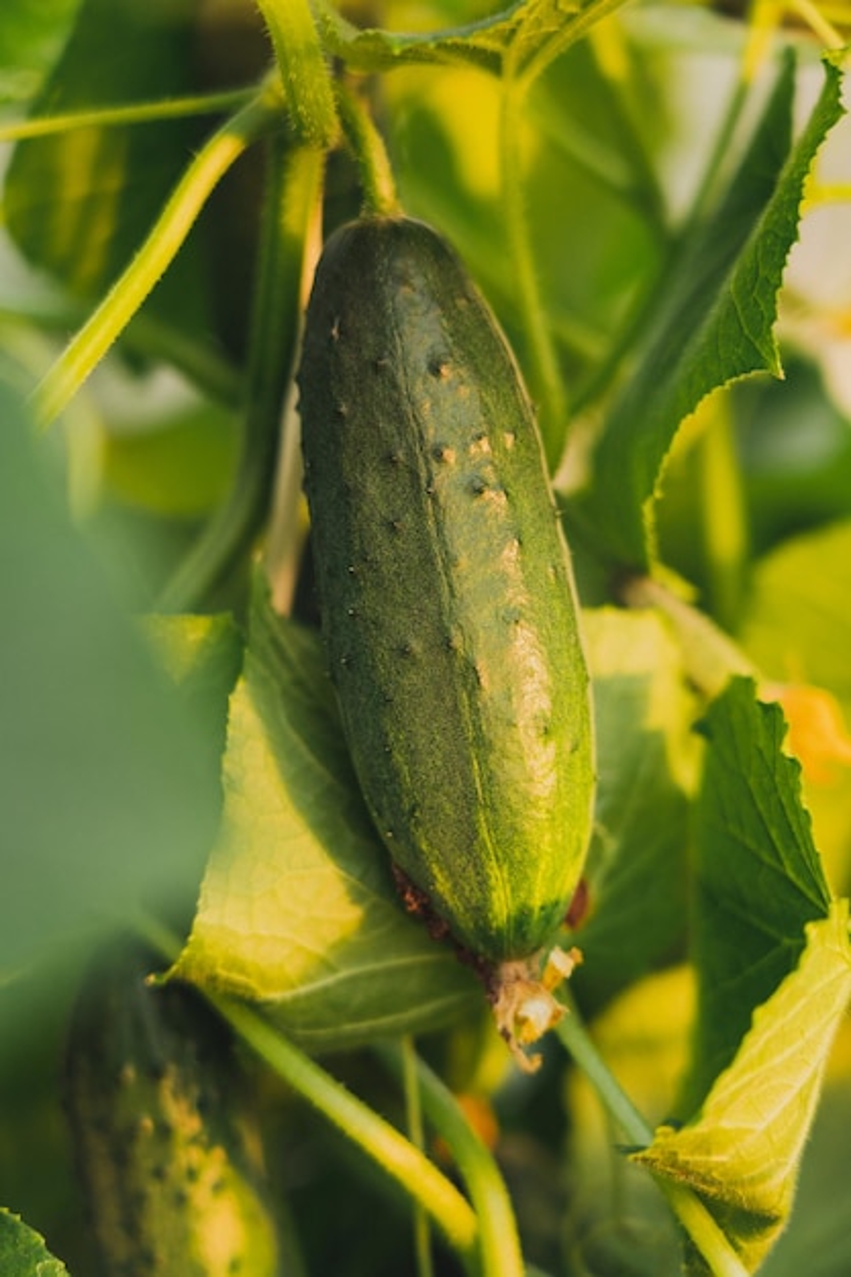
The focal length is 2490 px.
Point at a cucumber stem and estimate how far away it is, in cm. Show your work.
Position in the image: (152, 256)
Endpoints: (37, 419), (270, 84)
Size in pixels = √((270 − 37)² + (419 − 84)²) = 408 px
Actual size ≈ 6.2 cm
Distance = focal length × actual size / size in pixels = 2490 × 6.2 / 408 = 37.8 cm
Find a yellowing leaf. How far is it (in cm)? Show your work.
Position in the image: (309, 870)
Endpoints: (256, 608), (354, 1041)
Size in pixels = √((354 − 256)² + (1041 − 608)²) = 444 px
Actual size ≈ 6.8 cm
Distance = focal length × actual size / size in pixels = 2490 × 6.8 / 444 = 38.1 cm
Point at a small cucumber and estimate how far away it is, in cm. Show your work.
Position in the image: (447, 590)
Endpoints: (374, 217), (503, 982)
Size in pixels = √((503 − 374)² + (982 − 217)²) = 776 px
Actual size ≈ 11.3 cm
Distance = focal length × actual size / size in pixels = 2490 × 11.3 / 776 = 36.3 cm
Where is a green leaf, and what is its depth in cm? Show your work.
Position in the image: (709, 315)
Endpoints: (607, 547), (827, 66)
Size in pixels = √((827 − 607)² + (547 − 66)²) = 529 px
Actual size ≈ 8.8 cm
Distance = focal length × actual size / size in pixels = 2490 × 8.8 / 529 = 41.4 cm
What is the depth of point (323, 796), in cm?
38.1
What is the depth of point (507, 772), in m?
0.35
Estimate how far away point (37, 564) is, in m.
0.33
